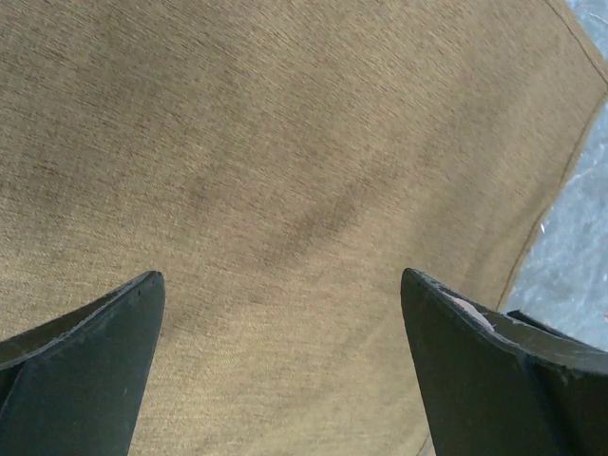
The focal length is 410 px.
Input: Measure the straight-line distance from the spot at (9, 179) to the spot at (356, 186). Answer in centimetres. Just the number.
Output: 17.4
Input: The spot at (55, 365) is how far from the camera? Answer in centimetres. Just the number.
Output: 7.6
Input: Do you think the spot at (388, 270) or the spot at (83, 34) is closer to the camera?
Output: spot at (83, 34)
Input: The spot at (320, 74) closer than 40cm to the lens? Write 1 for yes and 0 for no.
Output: 1
